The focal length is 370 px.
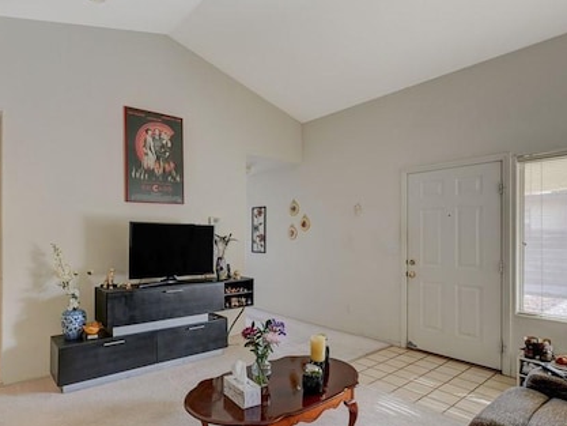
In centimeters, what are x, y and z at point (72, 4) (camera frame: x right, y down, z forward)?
(-184, -180, 307)

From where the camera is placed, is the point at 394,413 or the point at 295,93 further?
the point at 295,93

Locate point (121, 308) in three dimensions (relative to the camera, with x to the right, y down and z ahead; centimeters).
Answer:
(-150, 88, 315)

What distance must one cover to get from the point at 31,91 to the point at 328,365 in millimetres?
3435

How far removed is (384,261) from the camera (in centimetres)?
464

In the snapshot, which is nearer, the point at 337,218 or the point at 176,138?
the point at 176,138

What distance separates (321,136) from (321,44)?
1.54 metres

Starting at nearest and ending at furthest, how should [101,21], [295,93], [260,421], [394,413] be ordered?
[260,421] → [394,413] → [101,21] → [295,93]

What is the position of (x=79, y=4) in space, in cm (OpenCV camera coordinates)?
(-180, -182, 310)

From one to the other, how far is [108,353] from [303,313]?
310 cm

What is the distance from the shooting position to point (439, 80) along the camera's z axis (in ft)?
14.0

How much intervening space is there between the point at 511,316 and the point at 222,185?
3.27 metres

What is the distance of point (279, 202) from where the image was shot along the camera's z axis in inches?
235

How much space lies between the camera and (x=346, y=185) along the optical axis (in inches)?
199

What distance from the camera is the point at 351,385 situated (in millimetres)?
2277

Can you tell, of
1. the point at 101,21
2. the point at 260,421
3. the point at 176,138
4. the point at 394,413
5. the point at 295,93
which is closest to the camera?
the point at 260,421

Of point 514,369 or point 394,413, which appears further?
point 514,369

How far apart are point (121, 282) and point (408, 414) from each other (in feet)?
9.26

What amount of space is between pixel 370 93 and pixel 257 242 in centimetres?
295

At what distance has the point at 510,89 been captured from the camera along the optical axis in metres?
3.80

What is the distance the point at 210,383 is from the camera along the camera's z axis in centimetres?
223

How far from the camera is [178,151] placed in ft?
13.5

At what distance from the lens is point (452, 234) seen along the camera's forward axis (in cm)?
413
